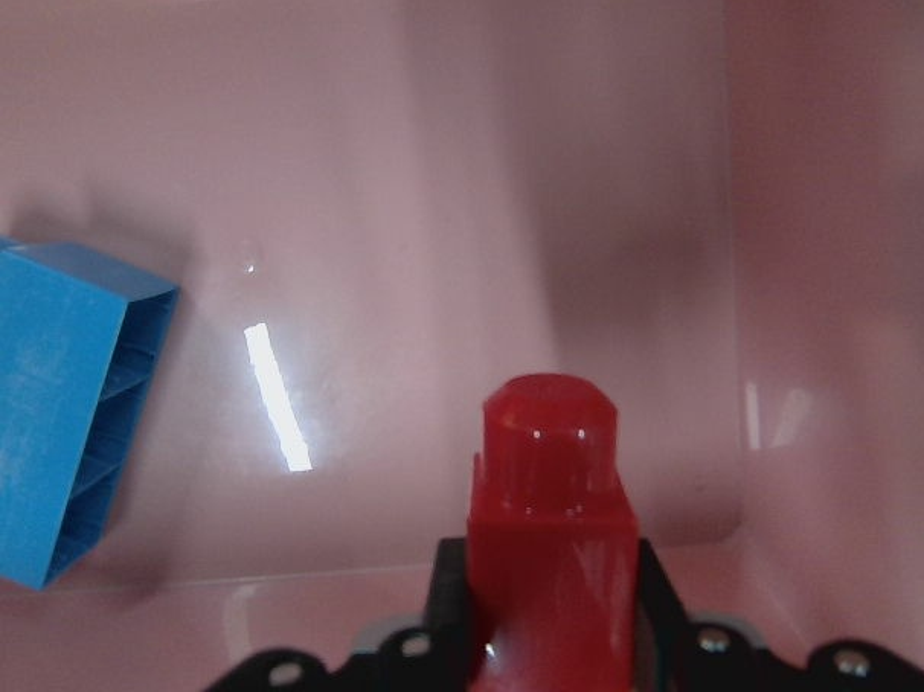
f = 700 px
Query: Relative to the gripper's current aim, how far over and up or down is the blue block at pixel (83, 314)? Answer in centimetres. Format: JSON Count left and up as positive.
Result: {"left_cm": 12.4, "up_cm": 5.9}
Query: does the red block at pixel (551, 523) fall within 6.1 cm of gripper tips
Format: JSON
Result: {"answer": true}
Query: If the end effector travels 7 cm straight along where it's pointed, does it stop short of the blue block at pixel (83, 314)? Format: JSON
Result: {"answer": false}
